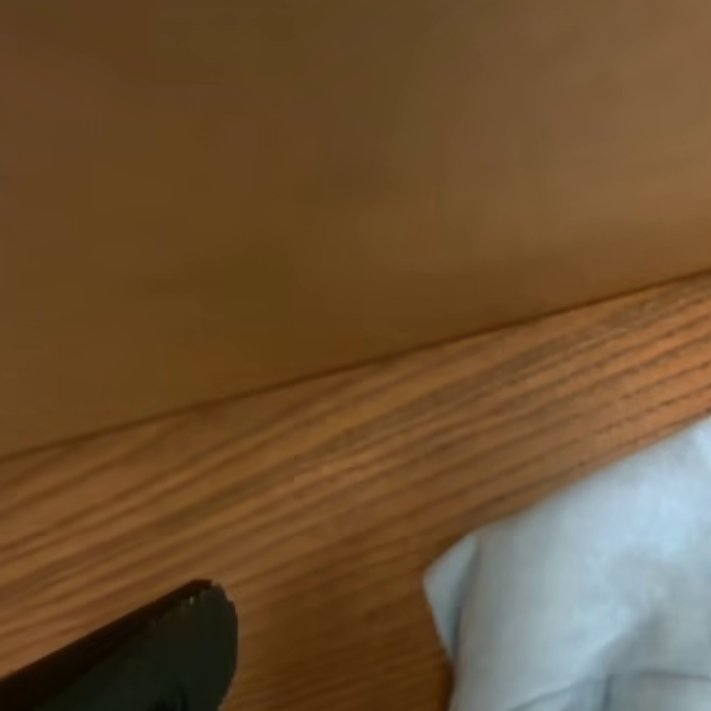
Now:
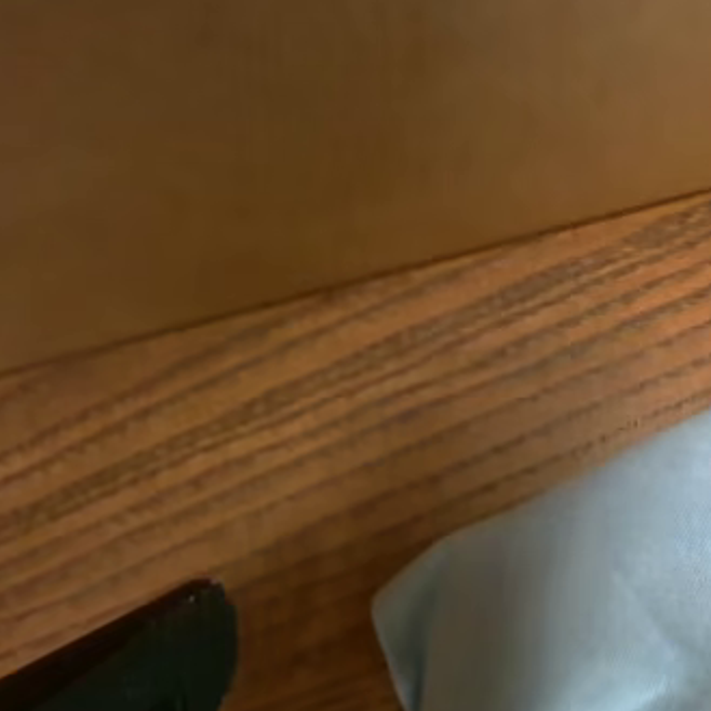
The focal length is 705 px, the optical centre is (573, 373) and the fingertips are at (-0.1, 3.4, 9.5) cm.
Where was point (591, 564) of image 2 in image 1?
[570, 550]
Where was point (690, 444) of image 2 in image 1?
[639, 468]
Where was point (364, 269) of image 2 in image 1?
[410, 343]
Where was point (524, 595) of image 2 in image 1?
[525, 571]
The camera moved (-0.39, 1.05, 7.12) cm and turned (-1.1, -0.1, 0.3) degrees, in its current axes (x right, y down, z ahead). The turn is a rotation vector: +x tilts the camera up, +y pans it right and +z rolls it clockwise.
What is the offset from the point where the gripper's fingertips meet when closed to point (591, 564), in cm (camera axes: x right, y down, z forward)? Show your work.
Match in image 1: (570, 550)
Lens distortion: small
Without the rotation = (570, 550) rotated by (1.1, 0.1, -0.3) degrees = (572, 536)
Shift in y = 536 - 564 = -28 px
Pixels from centre = 536 - 373 = 163 px
Depth = (focal length × move down - pixels from centre × move ahead) / shift = (705 × 1.05 - 163 × 7.12) / (-28) = (740.25 - 1160.56) / (-28) = -420.31 / (-28) = 15.0 cm
Right of the camera = (x - centre x) × depth / focal length = (591 - 573) × 15.0 / 705 = 0.4 cm
Down from the camera = (y - centre y) × depth / focal length = (564 - 373) × 15.0 / 705 = 4.1 cm
From the fingertips = (right, down, depth) - fingertips = (0.4, 4.1, 15.0) - (-0.1, 3.4, 9.5) = (0.5, 0.7, 5.5) cm
Is that point where the fingertips would close? no
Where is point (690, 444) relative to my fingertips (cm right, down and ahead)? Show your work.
Match in image 1: (639, 468)
Lens distortion: small
Without the rotation = (639, 468) rotated by (1.1, 0.1, -0.3) degrees = (641, 454)
Shift in x = 641 - 690 = -49 px
Pixels from centre = 641 - 573 = 68 px
Depth = (focal length × move right - pixels from centre × move ahead) / shift = (705 × (-0.39) - 68 × 7.12) / (-49) = (-274.95 - 484.16) / (-49) = -759.11 / (-49) = 15.5 cm
Right of the camera = (x - centre x) × depth / focal length = (690 - 573) × 15.5 / 705 = 2.6 cm
Down from the camera = (y - centre y) × depth / focal length = (444 - 373) × 15.5 / 705 = 1.6 cm
From the fingertips = (right, down, depth) - fingertips = (2.6, 1.6, 15.5) - (-0.1, 3.4, 9.5) = (2.7, -1.8, 6.0) cm
Is that point where the fingertips would close? no
